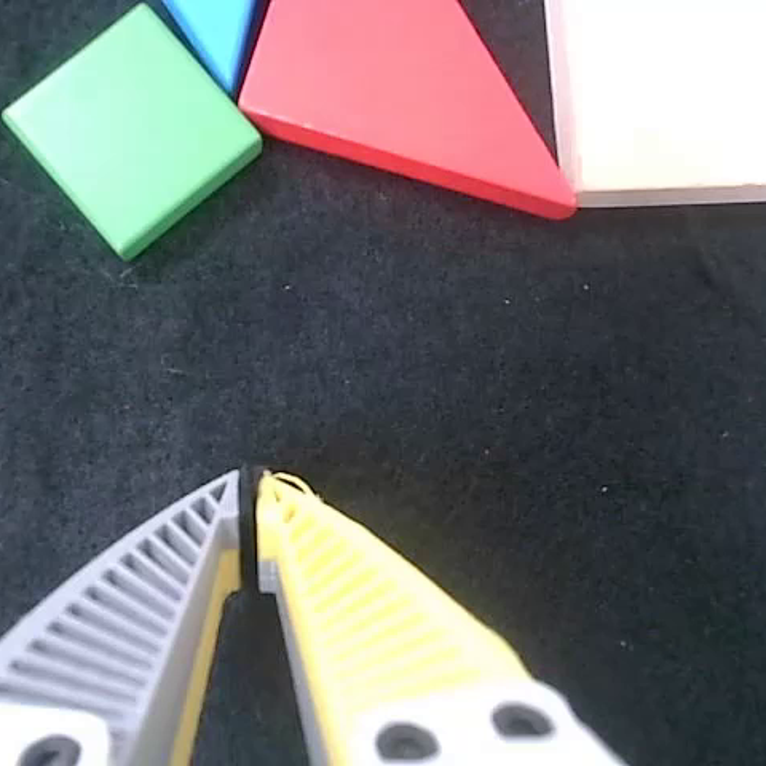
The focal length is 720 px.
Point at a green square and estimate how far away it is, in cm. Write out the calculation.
Position in the image: (134, 128)
Opposite edges: (72, 58), (197, 205)
Size in the image = sqrt((197 - 72)^2 + (205 - 58)^2) = 193 px
Actual size: about 3.5 cm
Depth = focal length * actual size / size in the image = 720 * 3.5 / 193 = 13.1 cm
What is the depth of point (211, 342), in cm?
13.5
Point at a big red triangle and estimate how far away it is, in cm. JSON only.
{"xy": [407, 86], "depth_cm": 13.4}
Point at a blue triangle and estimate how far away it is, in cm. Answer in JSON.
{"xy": [216, 29], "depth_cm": 13.4}
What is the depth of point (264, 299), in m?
0.14
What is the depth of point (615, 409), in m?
0.13
